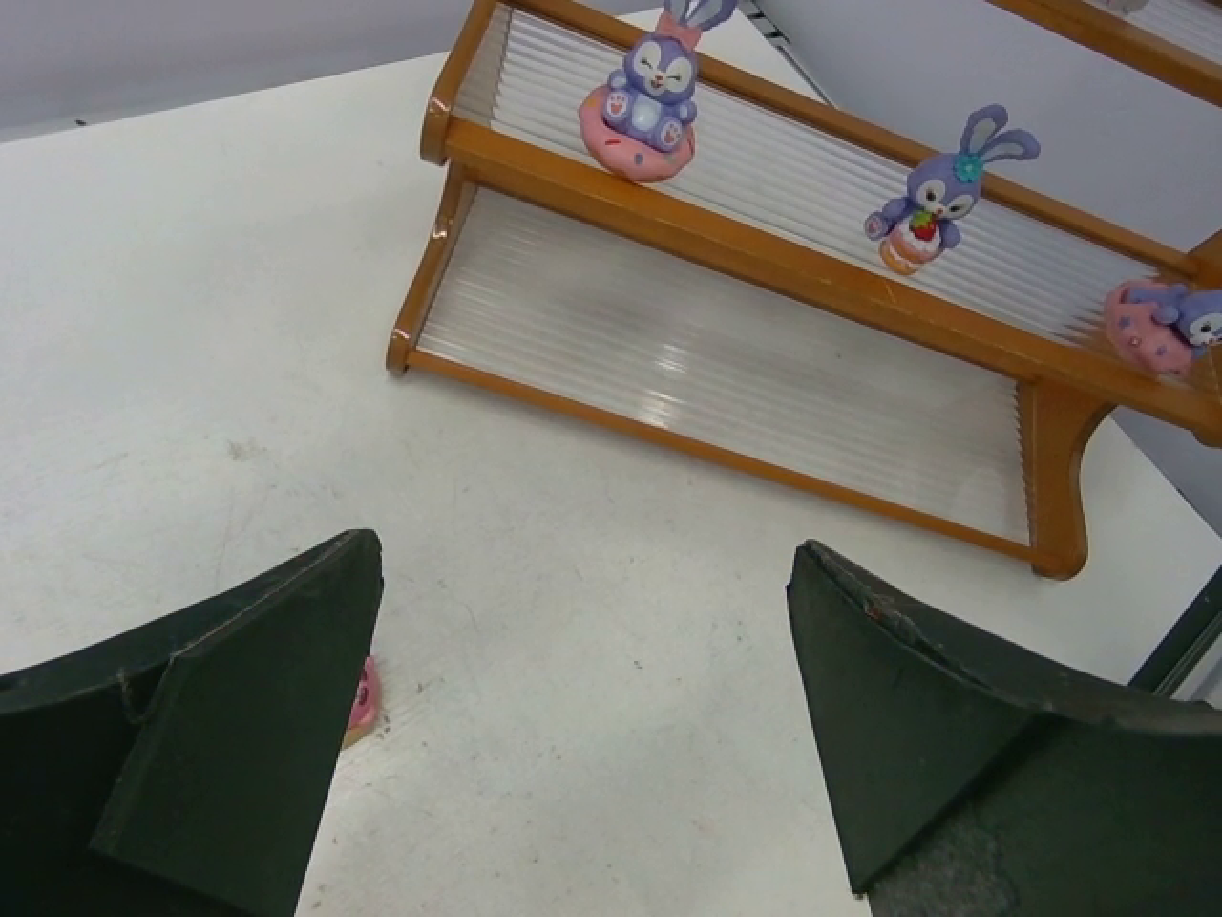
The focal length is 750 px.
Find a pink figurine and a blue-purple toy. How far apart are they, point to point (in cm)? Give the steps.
Pink figurine: at (638, 132), depth ≈ 36.6 cm
Blue-purple toy: at (913, 228), depth ≈ 39.2 cm
Offset across the image ≈ 15.1 cm
Depth offset = 39.2 − 36.6 = 2.6 cm
Total distance = √(offset across the image² + depth offset²) = √(15.1² + 2.6²) = 15.3 cm
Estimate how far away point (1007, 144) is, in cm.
35.6
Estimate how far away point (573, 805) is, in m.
0.395
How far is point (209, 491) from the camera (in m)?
0.410
